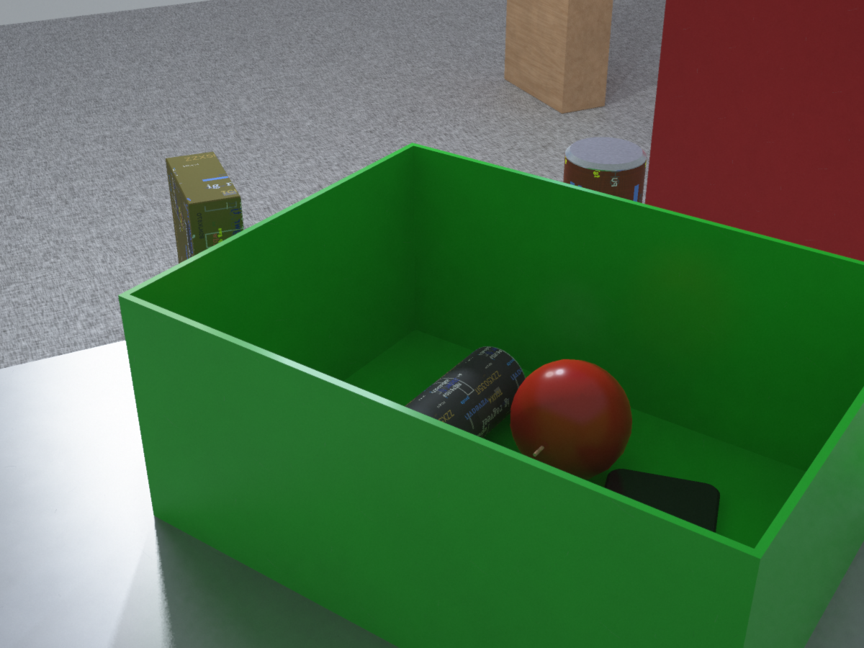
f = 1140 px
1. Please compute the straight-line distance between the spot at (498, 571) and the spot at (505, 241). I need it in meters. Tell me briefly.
approx 0.347 metres
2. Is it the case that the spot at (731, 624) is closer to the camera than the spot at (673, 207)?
Yes.
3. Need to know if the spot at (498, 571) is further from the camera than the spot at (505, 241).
No.
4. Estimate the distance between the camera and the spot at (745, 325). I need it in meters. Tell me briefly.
It's 0.782 metres away.
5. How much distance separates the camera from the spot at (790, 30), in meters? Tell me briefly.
I'd say 2.465 metres.
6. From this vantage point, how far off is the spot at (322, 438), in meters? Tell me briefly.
Somewhere near 0.624 metres.
